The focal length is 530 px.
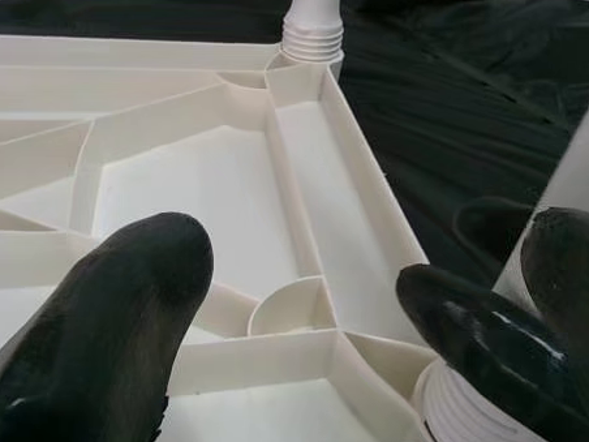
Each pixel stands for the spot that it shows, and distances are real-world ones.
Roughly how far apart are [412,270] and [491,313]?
0.084 feet

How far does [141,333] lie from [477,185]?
30.7 cm

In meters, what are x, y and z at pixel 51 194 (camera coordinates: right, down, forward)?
(-0.127, -0.014, 0.284)

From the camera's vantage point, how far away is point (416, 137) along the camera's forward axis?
386 mm

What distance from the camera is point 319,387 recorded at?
0.203 m

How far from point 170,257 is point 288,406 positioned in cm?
12.6

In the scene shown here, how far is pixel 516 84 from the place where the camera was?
484 millimetres

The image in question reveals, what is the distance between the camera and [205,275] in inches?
4.01

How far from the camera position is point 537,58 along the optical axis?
52.1 cm

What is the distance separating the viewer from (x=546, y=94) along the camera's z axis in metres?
0.472

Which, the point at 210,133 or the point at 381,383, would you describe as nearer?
the point at 381,383

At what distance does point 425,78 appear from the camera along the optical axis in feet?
1.574

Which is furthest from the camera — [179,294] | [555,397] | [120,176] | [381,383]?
[120,176]

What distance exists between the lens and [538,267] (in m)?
0.098

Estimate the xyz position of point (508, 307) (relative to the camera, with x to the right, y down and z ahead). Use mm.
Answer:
(54, 22, 131)

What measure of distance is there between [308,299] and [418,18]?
45.7cm

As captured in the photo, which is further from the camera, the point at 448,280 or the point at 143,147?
the point at 143,147

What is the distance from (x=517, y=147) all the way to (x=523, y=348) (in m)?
0.314

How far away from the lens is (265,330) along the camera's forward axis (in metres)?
0.211

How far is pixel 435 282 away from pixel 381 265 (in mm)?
116

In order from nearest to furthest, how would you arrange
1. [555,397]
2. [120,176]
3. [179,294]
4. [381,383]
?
1. [179,294]
2. [555,397]
3. [381,383]
4. [120,176]

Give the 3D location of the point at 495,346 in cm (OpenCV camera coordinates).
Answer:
(4.9, 3.0, 12.6)

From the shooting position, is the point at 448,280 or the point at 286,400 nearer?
the point at 448,280
